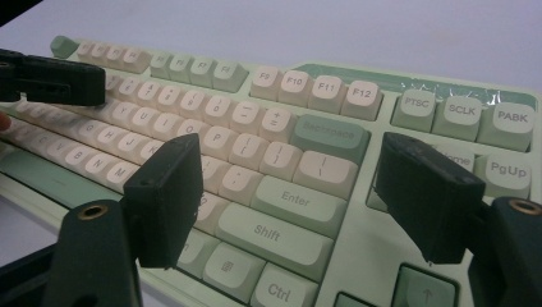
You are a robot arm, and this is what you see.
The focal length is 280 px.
Q1. Estimate depth: the keyboard @ 332,90.
A1. 5.8 in

Q2. How far into the scene is the spot at pixel 217,183, counting from the camera?
A2. 5.5 in

Q3. I'm trying to figure out if the spot at pixel 503,83 or the spot at pixel 154,192 is closer to the camera. Which?
A3. The spot at pixel 154,192

Q4. Could you tell me how far apart the keyboard @ 332,90 and the spot at pixel 88,225 really are?
A4. 4.9 in

Q5. What's the spatial distance between the spot at pixel 503,83 and the spot at pixel 154,192?
A5. 8.6 in

Q6. In terms of distance from the camera, does the spot at pixel 49,132 exceed the spot at pixel 281,114? Answer yes or no.
A6. Yes

Q7. Seen from the camera, which is farther off, the spot at pixel 343,253 or the spot at pixel 88,225?
A7. The spot at pixel 343,253

